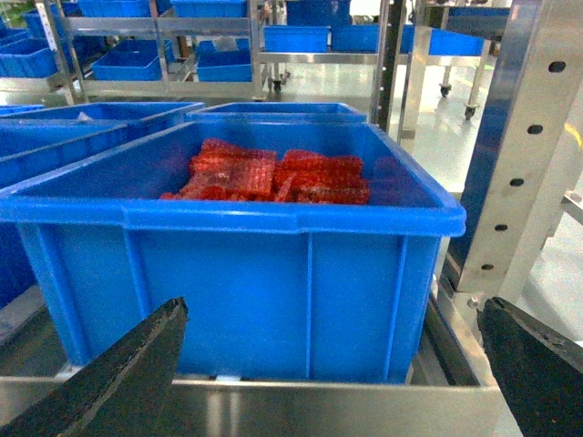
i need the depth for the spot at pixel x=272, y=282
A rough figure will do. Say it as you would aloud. two hundred seventy-two millimetres
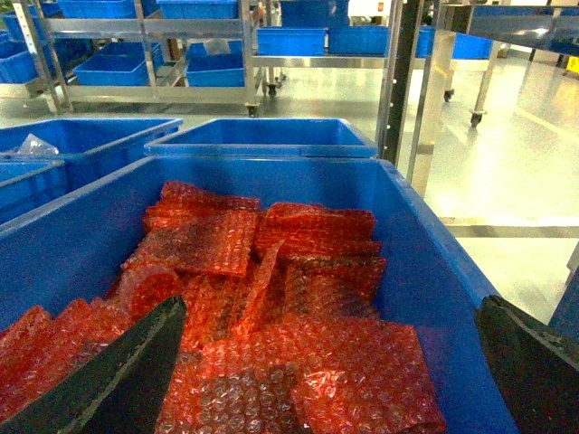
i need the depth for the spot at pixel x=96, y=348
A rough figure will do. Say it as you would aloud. two hundred forty-five millimetres
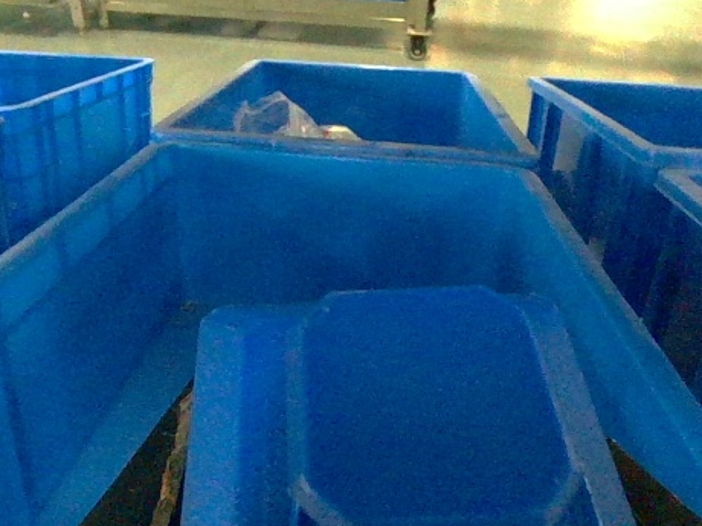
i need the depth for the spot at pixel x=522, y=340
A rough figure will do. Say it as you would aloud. seventy-three millimetres
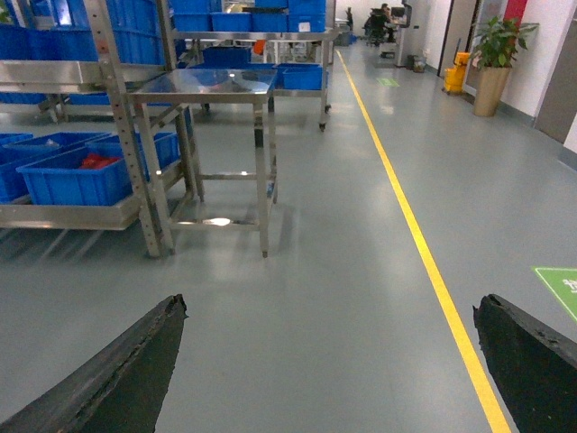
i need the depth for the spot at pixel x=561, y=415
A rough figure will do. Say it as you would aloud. seventy-four millimetres
